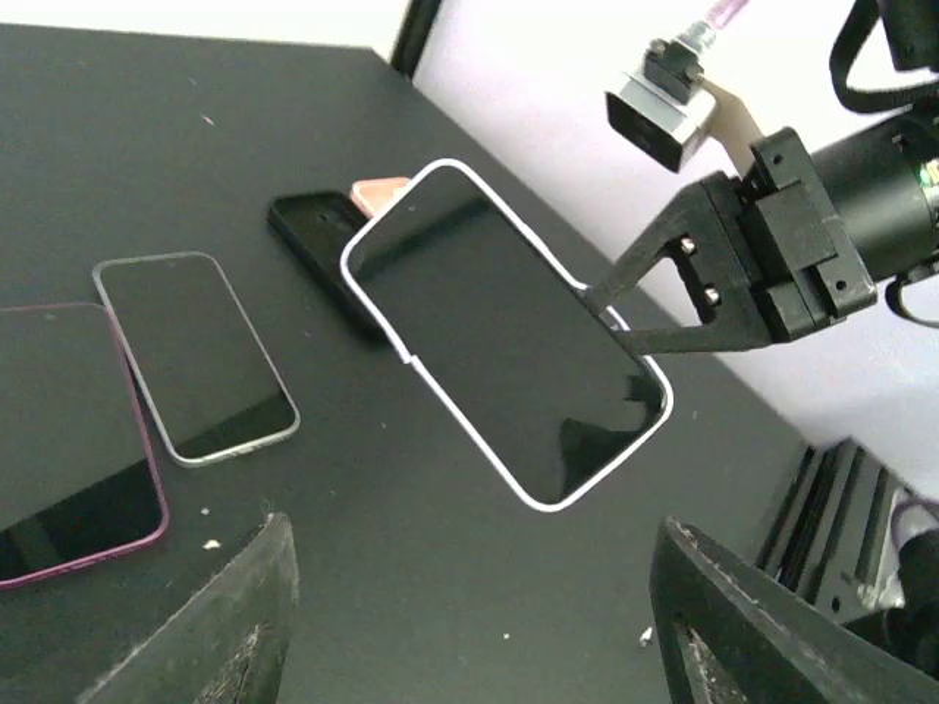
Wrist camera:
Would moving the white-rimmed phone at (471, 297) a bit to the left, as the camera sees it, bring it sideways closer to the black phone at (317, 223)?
yes
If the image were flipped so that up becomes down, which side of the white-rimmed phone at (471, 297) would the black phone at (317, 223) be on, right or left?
left
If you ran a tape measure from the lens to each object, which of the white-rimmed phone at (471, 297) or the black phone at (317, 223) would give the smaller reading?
the white-rimmed phone
